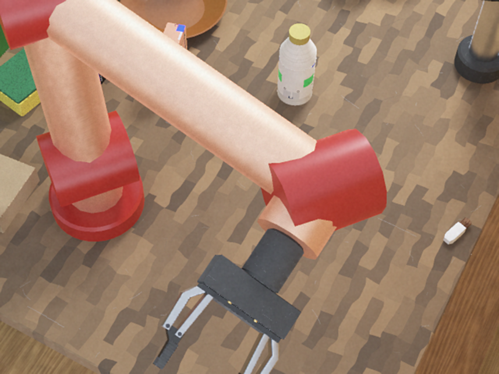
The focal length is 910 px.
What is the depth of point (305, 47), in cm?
130.6
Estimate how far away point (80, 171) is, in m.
1.154
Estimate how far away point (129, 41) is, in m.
0.961
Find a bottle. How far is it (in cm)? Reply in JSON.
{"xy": [296, 66], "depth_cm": 132.0}
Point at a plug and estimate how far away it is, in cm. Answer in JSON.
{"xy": [457, 231], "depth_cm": 126.2}
